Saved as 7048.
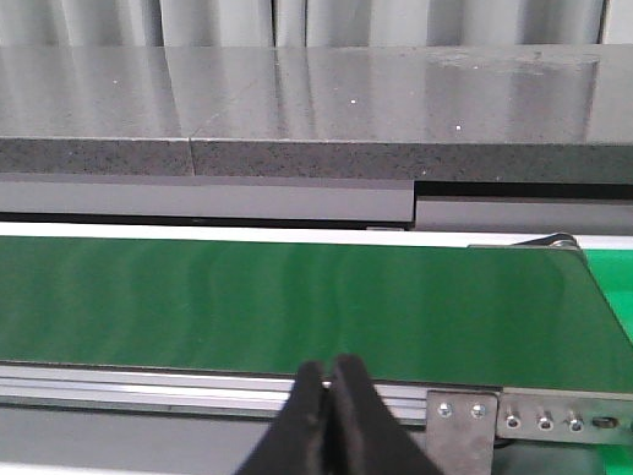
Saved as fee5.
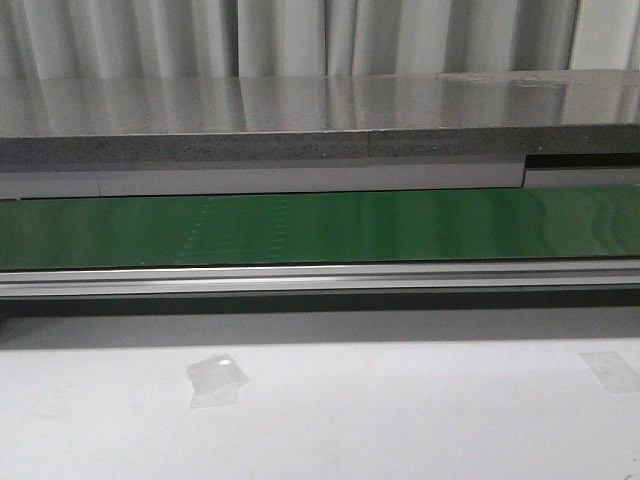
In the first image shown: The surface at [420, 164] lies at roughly 56.8 centimeters from the camera.
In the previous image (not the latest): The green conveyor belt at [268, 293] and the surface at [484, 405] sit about 14.6 centimeters from each other.
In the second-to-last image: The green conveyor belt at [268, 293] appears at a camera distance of 37.2 centimeters.
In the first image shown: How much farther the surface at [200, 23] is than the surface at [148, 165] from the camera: 60.3 centimeters.
